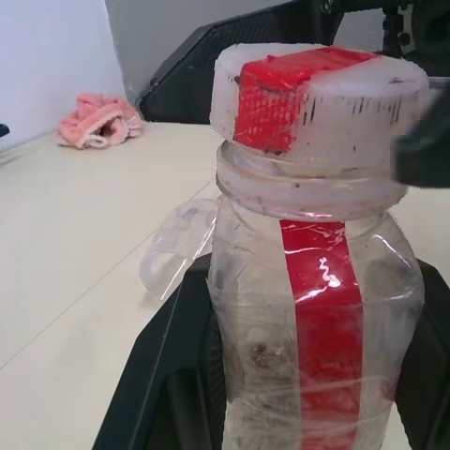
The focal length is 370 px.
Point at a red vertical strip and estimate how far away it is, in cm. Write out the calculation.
Pixel: (327, 295)
Edge pixels: (297, 336), (362, 330)
Span in the image = √((362 - 297)² + (336 - 330)²) = 65 px
Physical span ≈ 1.1 cm
Distance = focal length × physical span / span in the image = 370 × 1.1 / 65 = 6.3 cm
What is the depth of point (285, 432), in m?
0.07
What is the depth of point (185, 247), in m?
0.26
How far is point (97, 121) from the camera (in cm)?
60.5
